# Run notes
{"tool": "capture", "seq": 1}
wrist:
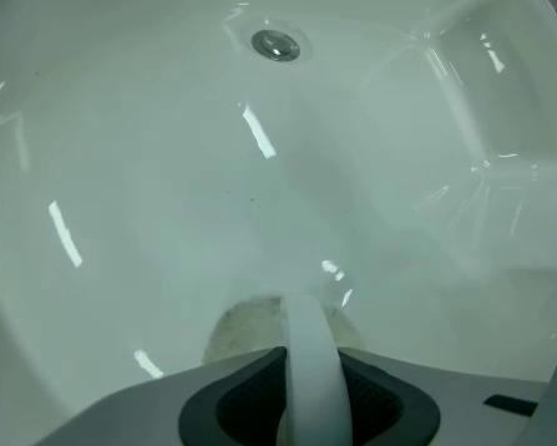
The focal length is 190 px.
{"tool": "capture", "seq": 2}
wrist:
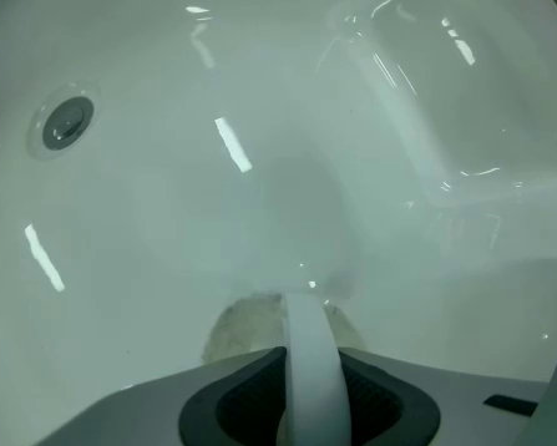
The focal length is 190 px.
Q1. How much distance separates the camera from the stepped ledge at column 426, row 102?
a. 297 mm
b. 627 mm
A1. a.

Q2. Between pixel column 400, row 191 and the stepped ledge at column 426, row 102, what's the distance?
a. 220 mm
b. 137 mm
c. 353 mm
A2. a.

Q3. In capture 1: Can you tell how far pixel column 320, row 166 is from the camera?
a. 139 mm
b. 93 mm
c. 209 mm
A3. c.

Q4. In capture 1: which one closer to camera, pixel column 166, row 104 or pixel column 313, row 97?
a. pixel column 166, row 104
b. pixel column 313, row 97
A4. a.

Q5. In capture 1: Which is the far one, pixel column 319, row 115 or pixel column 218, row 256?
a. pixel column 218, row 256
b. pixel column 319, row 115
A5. b.

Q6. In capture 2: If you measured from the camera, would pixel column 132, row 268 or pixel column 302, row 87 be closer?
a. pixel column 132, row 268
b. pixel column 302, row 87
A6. a.

